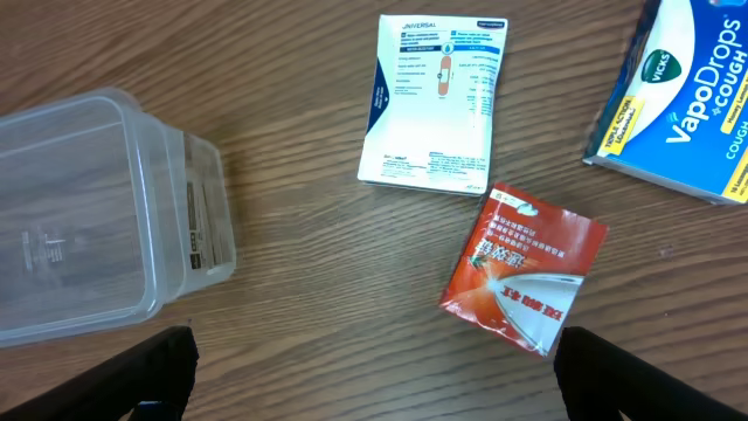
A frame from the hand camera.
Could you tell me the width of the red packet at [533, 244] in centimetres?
roughly 6.8 cm
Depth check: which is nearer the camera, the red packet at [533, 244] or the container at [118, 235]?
the red packet
